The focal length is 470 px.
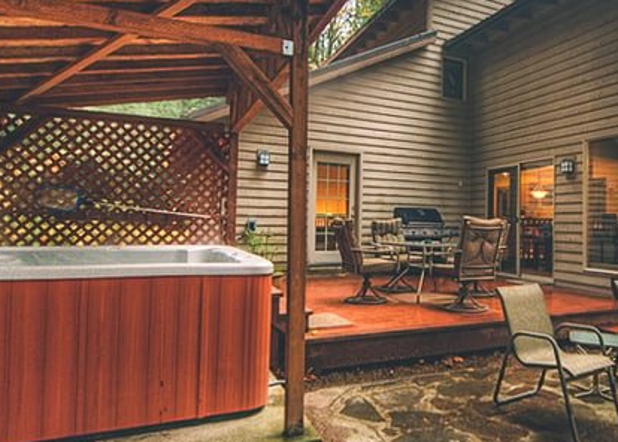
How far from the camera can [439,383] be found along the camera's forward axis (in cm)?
364

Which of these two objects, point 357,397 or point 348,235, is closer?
point 357,397

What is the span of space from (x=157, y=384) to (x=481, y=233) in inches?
130

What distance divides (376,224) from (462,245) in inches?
69.0

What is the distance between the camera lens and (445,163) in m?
8.08

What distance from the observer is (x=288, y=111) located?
2.66 m

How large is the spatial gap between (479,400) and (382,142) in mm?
5053

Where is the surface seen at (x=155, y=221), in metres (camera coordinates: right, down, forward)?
(-1.81, 0.00, 5.89)

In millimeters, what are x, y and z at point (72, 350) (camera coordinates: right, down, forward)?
(-1212, 663, 2627)

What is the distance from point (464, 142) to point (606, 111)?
284 cm

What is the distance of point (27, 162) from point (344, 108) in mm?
4212

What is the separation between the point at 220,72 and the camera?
493cm

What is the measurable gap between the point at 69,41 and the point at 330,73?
13.6ft

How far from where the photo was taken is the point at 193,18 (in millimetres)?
3402

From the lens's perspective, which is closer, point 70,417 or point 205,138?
point 70,417

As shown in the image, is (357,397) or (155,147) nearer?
(357,397)

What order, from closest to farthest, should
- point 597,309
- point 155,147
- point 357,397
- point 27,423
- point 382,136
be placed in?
point 27,423 → point 357,397 → point 597,309 → point 155,147 → point 382,136

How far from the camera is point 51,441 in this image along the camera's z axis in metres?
2.62

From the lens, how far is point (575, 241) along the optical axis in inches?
236

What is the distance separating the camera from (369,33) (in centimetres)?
1059

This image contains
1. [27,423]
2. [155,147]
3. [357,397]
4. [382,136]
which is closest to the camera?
[27,423]

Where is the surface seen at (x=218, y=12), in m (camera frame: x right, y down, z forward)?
(-0.65, -1.52, 3.46)

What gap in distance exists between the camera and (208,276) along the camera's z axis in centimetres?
283
